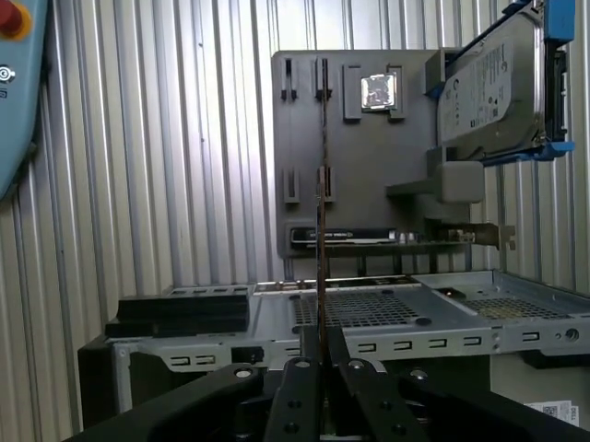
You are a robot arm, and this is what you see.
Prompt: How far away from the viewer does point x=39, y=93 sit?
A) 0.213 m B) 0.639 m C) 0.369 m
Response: C) 0.369 m

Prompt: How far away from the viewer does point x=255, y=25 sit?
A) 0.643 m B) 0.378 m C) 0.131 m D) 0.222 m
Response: B) 0.378 m

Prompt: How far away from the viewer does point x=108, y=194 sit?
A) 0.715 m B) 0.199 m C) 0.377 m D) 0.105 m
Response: C) 0.377 m

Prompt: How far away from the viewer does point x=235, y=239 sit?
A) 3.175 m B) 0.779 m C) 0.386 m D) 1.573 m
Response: C) 0.386 m

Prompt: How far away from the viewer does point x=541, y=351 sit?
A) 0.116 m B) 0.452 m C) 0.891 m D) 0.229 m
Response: D) 0.229 m

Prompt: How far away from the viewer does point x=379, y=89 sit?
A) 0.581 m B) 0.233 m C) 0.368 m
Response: C) 0.368 m

